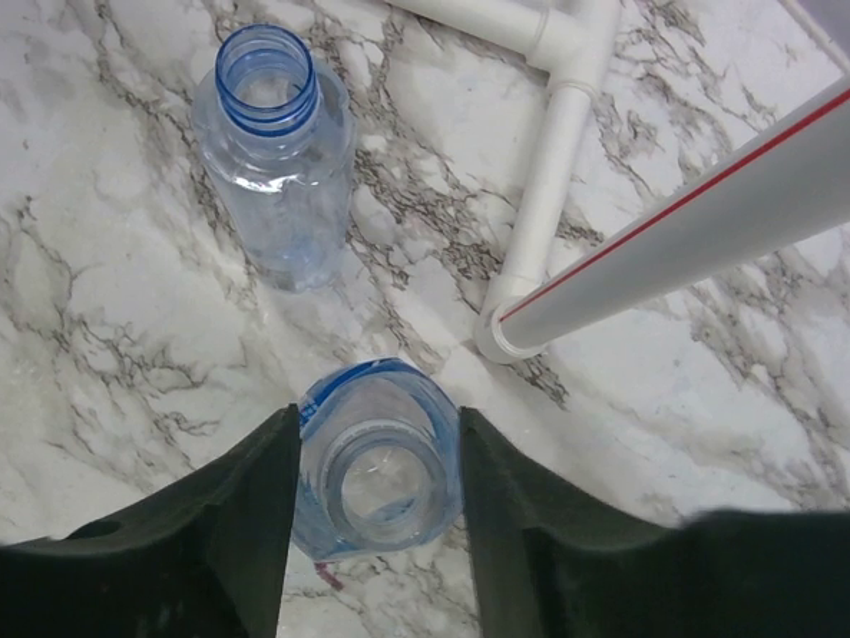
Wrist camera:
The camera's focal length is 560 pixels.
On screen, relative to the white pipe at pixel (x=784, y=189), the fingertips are lower.
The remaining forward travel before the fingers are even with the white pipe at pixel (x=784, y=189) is 1.4 cm.
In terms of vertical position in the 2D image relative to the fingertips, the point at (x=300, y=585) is further down.
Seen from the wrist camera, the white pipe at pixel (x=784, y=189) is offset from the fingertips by 8.3 cm to the right.
